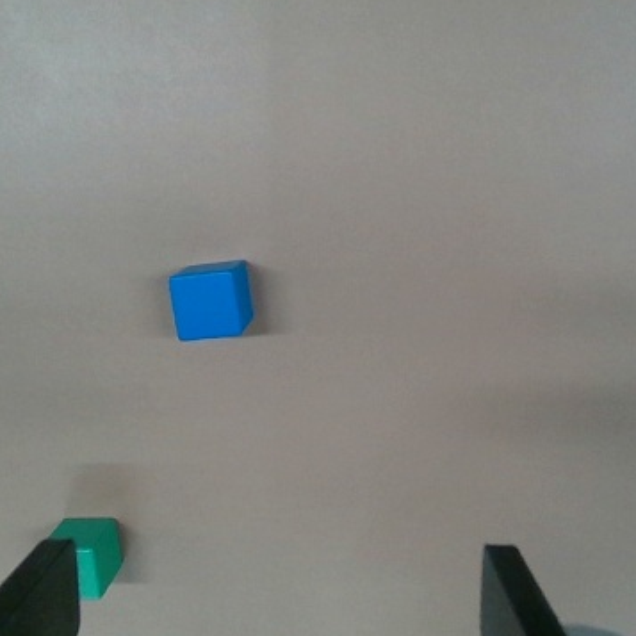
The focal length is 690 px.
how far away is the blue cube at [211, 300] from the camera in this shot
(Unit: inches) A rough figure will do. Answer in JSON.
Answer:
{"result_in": 20}
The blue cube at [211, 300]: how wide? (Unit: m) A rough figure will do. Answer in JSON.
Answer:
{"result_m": 0.06}
